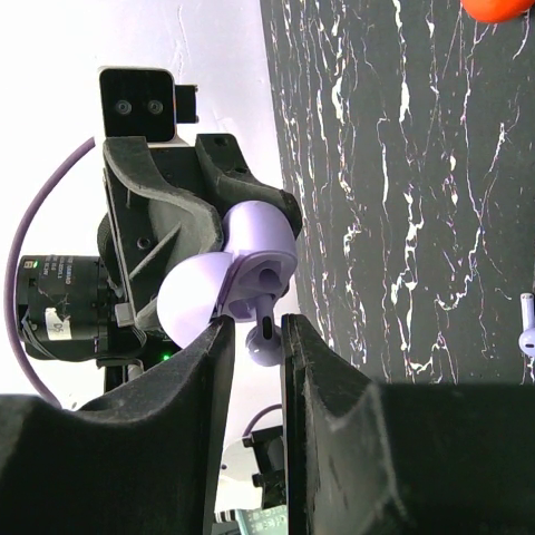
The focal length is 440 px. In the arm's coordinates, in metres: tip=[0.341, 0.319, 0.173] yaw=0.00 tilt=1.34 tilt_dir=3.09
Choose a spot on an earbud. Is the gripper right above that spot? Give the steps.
Earbud: at (263, 342)
Going straight down, the gripper lands at: (265, 319)
Error right in the picture: about 0.010 m
Error up in the picture: about 0.001 m
Picture right, in the arm's axes = (cos(yaw), sin(yaw)) = (cos(0.00), sin(0.00)) = (1.000, 0.000)
Picture up, in the arm's axes = (-sin(yaw), cos(yaw)) = (0.000, 1.000)
Move = error right * picture right + error up * picture up = 0.010 * (1.000, 0.000) + 0.001 * (0.000, 1.000) = (0.010, 0.001) m
New position = tip + move = (0.341, 0.319) + (0.010, 0.001) = (0.351, 0.320) m
Distance to move = sqrt(0.010^2 + 0.001^2) = 0.010 m
Lined up (within 0.02 m)? 0.010 < 0.02, so yes
